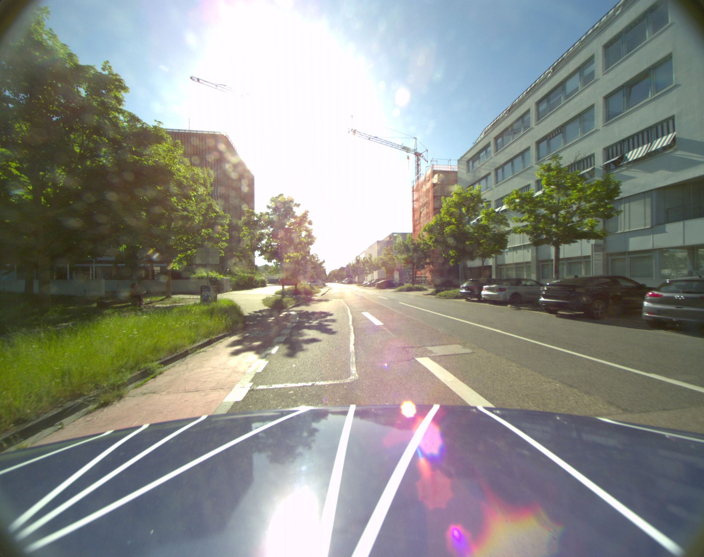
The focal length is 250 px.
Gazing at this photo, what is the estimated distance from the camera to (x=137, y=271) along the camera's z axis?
121ft

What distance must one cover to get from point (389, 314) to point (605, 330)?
693 centimetres

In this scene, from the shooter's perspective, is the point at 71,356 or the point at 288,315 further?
the point at 288,315

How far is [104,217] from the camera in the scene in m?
9.13

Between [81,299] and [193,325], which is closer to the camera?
[193,325]

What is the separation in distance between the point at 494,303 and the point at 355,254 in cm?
6278

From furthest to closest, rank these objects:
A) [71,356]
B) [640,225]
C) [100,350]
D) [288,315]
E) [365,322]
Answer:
[640,225] → [288,315] → [365,322] → [100,350] → [71,356]

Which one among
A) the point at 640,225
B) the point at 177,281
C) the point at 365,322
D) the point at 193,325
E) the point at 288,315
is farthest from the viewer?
the point at 177,281

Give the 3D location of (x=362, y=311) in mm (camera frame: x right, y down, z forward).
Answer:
(451, 1492, 12240)

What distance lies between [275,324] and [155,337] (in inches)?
173

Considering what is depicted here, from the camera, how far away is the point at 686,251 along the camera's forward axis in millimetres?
14108

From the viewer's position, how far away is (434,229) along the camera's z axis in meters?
19.0

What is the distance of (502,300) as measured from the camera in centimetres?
1292

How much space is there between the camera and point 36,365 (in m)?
3.43

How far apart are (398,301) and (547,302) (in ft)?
28.0

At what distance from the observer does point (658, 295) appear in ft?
22.1

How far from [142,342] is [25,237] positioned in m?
10.8

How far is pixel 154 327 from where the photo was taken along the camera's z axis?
19.7ft

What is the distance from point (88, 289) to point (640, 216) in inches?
1441

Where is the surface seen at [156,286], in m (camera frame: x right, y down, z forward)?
(-18.23, 0.48, 22.85)

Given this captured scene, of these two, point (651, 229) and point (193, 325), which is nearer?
point (193, 325)

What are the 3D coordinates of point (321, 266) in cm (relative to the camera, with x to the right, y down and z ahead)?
(-661, -304, 5193)

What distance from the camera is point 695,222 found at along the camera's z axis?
1291 cm
